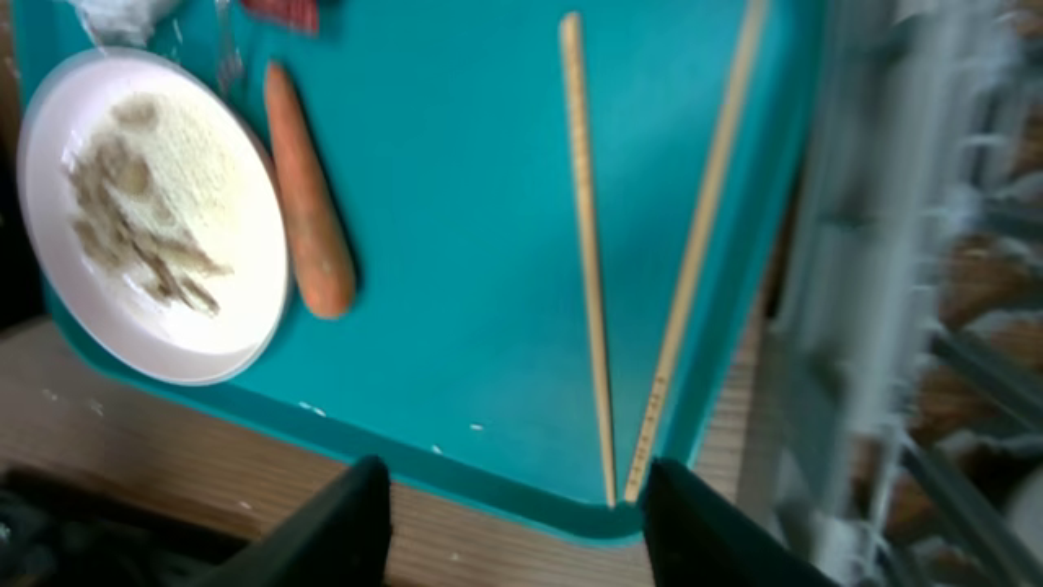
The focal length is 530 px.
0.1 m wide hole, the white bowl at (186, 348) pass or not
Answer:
No
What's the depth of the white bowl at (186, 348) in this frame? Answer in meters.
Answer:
~0.333 m
